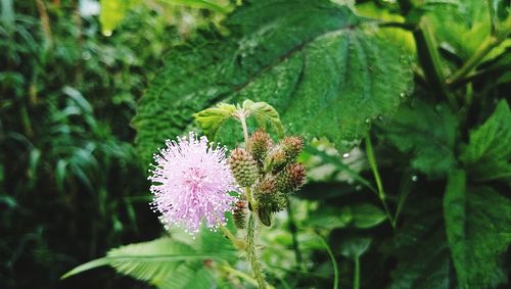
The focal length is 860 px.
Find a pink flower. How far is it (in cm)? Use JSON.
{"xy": [192, 184], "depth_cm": 17.6}
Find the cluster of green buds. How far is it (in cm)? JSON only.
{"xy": [266, 175], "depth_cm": 17.1}
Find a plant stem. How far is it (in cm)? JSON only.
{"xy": [377, 178], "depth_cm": 21.5}
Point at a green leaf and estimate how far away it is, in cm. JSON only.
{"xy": [425, 137], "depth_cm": 22.0}
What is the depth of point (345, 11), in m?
0.221
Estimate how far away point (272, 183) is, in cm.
16.7
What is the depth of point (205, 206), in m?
0.172
